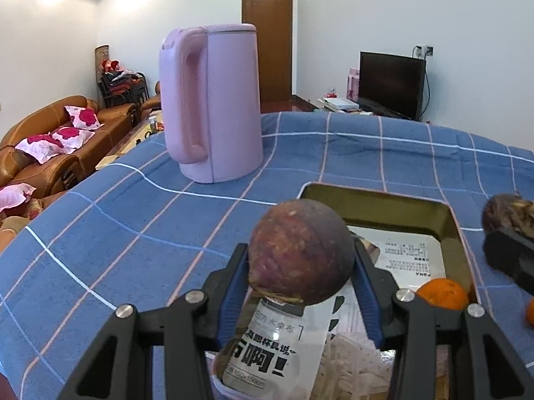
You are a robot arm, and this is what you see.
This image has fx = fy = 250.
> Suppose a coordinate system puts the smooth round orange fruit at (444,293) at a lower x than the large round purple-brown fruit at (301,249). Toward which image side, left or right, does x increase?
left
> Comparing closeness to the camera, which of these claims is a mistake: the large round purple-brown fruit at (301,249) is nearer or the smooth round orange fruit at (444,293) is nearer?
the smooth round orange fruit is nearer
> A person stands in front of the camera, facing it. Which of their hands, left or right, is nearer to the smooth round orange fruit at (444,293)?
left
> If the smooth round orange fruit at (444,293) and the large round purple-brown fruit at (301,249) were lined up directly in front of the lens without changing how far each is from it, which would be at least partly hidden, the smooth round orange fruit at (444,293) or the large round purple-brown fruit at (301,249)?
the smooth round orange fruit
